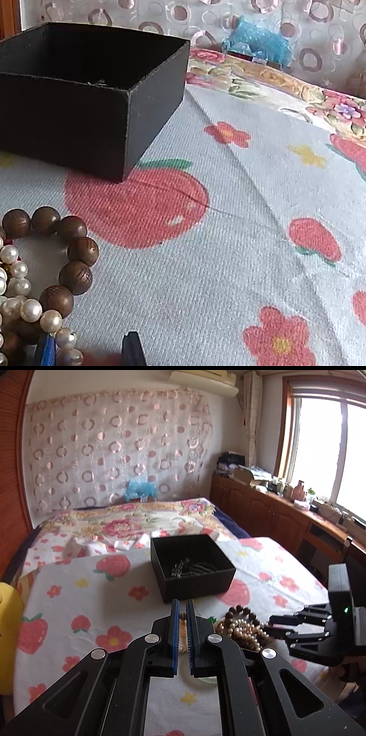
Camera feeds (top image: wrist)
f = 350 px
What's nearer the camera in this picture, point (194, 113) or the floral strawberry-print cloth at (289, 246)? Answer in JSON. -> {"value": "floral strawberry-print cloth at (289, 246)"}
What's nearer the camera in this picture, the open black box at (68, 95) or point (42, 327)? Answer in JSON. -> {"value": "point (42, 327)"}
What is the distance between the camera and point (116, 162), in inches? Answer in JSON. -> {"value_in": 7.3}
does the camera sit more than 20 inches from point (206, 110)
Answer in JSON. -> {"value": false}
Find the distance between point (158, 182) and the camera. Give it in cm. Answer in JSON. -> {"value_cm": 20.2}
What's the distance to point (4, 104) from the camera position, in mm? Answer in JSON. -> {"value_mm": 181}
